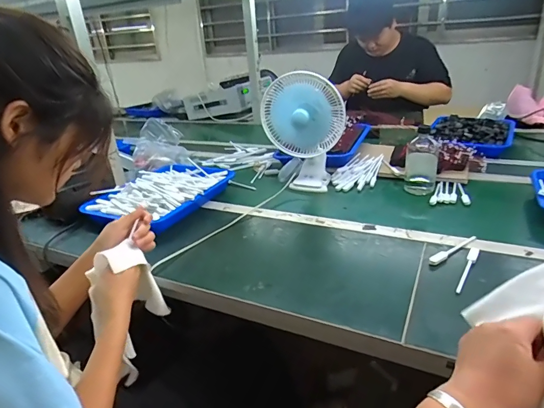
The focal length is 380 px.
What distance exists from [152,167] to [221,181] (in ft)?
0.965

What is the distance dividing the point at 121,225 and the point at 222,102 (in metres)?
1.438

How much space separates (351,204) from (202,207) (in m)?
0.389

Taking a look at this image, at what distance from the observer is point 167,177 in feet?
3.403

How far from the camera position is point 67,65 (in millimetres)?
461

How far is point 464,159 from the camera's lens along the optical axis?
1089 mm

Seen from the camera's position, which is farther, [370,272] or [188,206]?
[188,206]

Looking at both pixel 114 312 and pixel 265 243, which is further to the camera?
pixel 265 243

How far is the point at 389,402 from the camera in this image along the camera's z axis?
3.941 ft

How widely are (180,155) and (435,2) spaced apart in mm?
2003

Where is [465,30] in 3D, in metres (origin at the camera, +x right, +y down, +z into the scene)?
(1.136, -1.019, 2.213)

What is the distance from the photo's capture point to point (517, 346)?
343 millimetres

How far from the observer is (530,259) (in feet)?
2.238

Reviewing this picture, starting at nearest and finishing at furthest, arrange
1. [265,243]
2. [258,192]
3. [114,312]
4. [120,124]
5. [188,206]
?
1. [114,312]
2. [265,243]
3. [188,206]
4. [258,192]
5. [120,124]

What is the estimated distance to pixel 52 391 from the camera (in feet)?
1.255

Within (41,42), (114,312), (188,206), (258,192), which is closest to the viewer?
(41,42)

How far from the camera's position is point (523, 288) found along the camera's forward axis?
0.421 m

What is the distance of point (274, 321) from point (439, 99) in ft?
5.493

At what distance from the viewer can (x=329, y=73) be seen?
2.675 m

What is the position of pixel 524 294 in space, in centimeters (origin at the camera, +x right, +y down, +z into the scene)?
(28.0, 10.0, 41.8)

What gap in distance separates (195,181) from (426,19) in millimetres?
2048

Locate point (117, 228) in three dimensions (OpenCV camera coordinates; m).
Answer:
(-0.283, 0.044, 0.690)

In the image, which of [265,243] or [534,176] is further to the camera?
[534,176]
